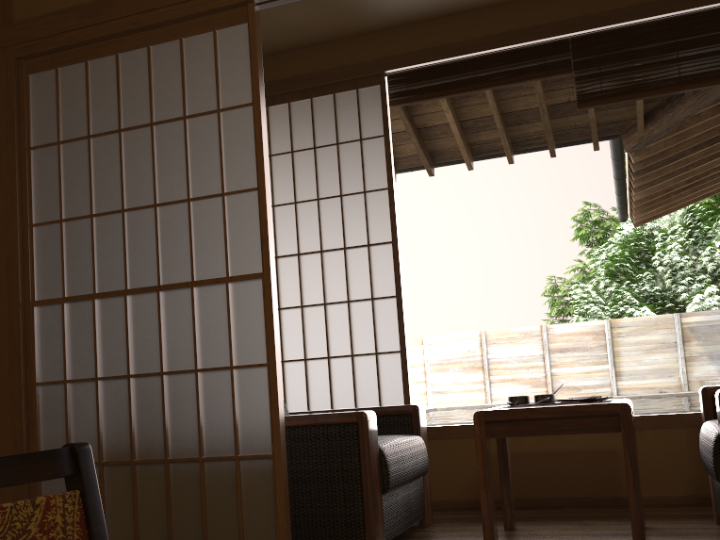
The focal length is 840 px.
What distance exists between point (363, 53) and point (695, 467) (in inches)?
104

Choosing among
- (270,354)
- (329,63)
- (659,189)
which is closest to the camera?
(270,354)

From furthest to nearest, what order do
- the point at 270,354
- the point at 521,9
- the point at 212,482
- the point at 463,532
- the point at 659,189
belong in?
the point at 659,189 → the point at 212,482 → the point at 521,9 → the point at 463,532 → the point at 270,354

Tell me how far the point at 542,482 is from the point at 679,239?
1098cm

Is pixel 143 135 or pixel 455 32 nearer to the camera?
pixel 455 32

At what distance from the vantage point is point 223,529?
18.1 feet

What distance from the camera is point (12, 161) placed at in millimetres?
3092

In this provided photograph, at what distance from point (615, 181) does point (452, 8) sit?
3388 mm

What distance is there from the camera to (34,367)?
2.99m

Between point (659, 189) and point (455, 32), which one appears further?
point (659, 189)

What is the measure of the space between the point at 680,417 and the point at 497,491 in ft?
3.00

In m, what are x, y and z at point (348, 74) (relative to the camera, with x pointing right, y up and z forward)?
(-0.07, 1.05, 4.54)

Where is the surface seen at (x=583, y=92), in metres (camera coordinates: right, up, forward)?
(1.11, 0.88, 4.24)

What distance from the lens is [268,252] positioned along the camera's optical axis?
2.75 m

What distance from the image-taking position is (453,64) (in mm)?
4448

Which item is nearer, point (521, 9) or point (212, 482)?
point (521, 9)

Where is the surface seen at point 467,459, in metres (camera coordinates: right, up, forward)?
(0.53, -0.94, 4.11)

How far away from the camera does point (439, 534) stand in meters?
3.37

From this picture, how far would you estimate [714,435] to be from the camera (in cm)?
271

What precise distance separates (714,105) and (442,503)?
3.24m

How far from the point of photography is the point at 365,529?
9.44ft

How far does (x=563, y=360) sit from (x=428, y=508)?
22.0 ft

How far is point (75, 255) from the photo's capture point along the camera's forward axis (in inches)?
268
